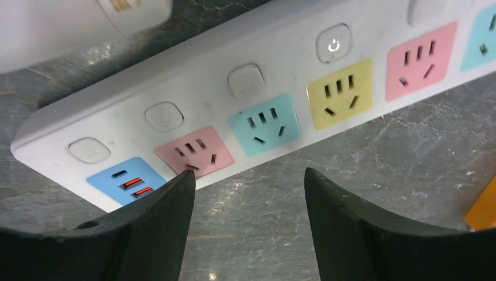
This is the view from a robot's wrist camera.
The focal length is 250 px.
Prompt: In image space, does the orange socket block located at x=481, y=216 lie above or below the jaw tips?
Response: The orange socket block located at x=481, y=216 appears below the jaw tips in the image.

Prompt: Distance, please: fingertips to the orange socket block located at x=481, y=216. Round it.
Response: My estimate: 0.39m.

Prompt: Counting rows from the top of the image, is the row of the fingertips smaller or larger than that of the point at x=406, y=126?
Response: The row number is larger for the fingertips.

